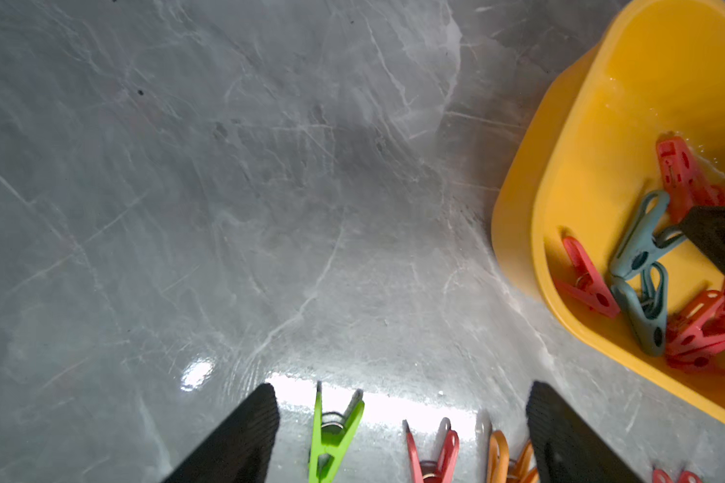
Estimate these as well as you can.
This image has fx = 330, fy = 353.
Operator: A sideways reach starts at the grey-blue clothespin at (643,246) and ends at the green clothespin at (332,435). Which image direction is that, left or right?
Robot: Left.
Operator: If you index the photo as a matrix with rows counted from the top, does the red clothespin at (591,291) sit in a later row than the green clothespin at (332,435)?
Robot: No.
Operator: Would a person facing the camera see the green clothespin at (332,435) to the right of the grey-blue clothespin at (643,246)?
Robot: Yes.
